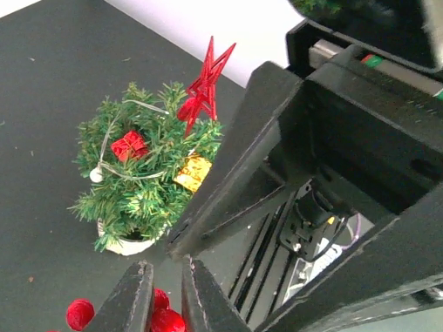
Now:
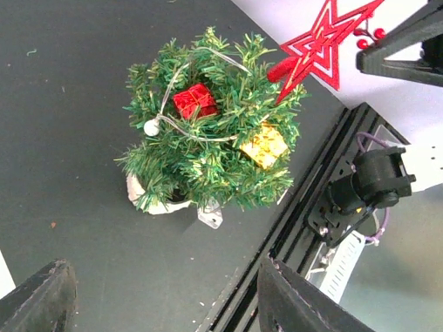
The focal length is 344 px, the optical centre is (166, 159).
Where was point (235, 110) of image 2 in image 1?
[156, 148]
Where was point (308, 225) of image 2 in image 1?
[281, 243]
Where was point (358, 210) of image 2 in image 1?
[330, 222]
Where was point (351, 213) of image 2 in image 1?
[323, 225]
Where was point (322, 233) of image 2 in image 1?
[295, 249]
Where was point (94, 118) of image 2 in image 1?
[63, 174]
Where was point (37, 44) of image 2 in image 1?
[5, 117]
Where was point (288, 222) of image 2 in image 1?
[262, 244]
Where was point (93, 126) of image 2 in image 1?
[63, 182]
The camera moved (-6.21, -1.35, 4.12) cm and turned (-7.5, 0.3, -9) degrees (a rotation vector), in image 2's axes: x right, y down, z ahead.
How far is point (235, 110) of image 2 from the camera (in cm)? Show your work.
In image 1: (156, 148)
Lens distortion: small
Without the rotation = (156, 148) rotated by (7.5, -0.3, 9) degrees = (159, 101)
Shift in x = 159 - 235 = -76 px
Pixels from centre = 159 - 166 = -7 px
Depth = (focal length * move right - pixels from centre * move ahead) / shift = (344 * (-6.21) - (-7) * 4.12) / (-76) = (-2136.24 - (-28.84)) / (-76) = -2107.4 / (-76) = 27.7 cm
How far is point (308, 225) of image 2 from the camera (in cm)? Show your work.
In image 1: (281, 243)
Lens distortion: small
Without the rotation = (281, 243) rotated by (7.5, -0.3, 9) degrees = (265, 213)
Shift in x = 265 - 308 = -43 px
Pixels from centre = 265 - 166 = 99 px
Depth = (focal length * move right - pixels from centre * move ahead) / shift = (344 * (-6.21) - 99 * 4.12) / (-43) = (-2136.24 - 407.88) / (-43) = -2544.12 / (-43) = 59.2 cm
